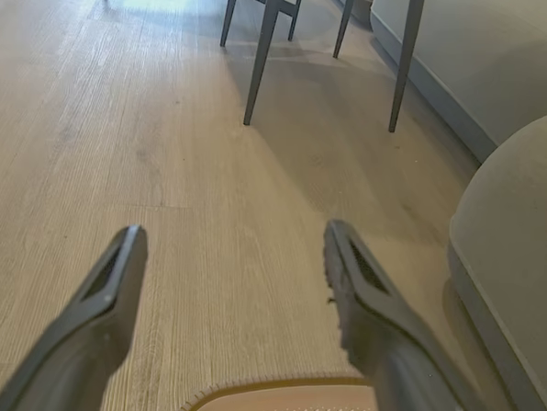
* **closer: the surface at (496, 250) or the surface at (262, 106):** the surface at (496, 250)
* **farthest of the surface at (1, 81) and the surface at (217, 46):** the surface at (217, 46)
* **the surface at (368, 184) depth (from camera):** 97.5 centimetres
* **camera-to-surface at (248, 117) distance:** 107.2 centimetres
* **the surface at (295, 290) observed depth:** 72.1 centimetres
